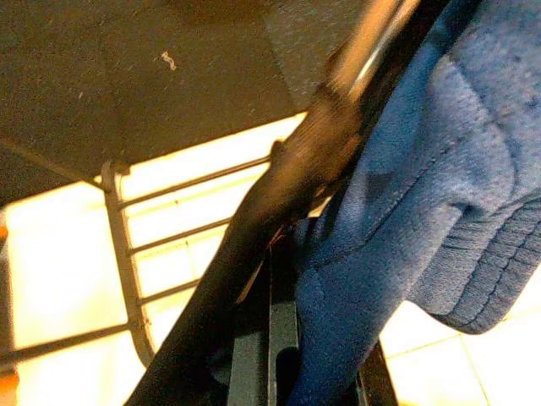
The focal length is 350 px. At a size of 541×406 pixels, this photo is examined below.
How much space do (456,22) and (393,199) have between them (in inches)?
1.41

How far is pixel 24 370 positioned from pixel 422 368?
0.866 m

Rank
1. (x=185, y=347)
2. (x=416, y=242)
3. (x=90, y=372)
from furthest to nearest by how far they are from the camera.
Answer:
(x=90, y=372)
(x=185, y=347)
(x=416, y=242)

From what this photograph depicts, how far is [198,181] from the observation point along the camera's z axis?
31.41 inches

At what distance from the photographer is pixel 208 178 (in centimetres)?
79.5

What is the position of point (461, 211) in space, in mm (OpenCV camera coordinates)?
(33, 2, 61)

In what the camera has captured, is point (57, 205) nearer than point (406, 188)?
No

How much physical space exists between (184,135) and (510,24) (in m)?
0.791

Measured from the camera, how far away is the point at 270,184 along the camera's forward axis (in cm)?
7.9

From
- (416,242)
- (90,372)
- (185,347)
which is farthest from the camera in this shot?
(90,372)

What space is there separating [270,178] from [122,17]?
3.376 feet

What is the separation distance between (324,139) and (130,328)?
0.762 metres

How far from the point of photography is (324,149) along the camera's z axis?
0.252 feet

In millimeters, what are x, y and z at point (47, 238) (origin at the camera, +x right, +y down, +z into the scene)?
(-531, 87, 809)

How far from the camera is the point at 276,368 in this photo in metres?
0.065

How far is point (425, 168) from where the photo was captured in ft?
0.200

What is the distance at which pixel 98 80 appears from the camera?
86.4cm

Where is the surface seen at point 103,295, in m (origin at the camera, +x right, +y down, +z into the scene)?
(-0.370, 0.204, 0.750)

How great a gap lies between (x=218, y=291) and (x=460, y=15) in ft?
0.247

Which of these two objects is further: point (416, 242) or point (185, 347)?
point (185, 347)

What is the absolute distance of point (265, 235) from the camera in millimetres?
81

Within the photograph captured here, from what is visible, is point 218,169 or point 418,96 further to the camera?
point 218,169

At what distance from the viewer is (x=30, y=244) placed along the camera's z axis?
0.813 metres
